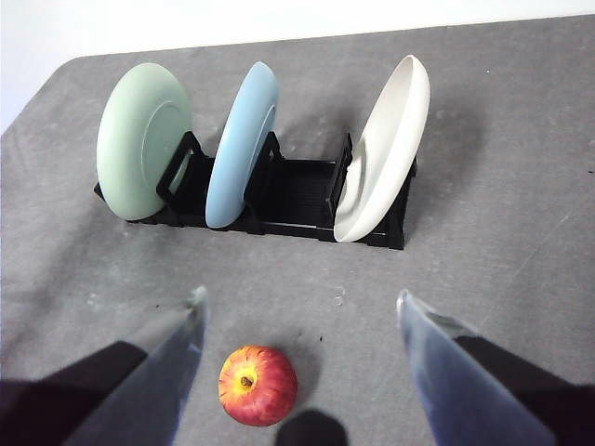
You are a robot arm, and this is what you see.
[request] What's the remaining forward stroke to the rack at pixel (x=297, y=199), in inches? Roughly is fine. Tell me briefly.
[reply] Around 16 inches to go.
[request] Check the distance from my fingertips to the apple at pixel (x=257, y=385). Report lengths in inches. Roughly is fine. Tell me briefly.
[reply] approx 11 inches
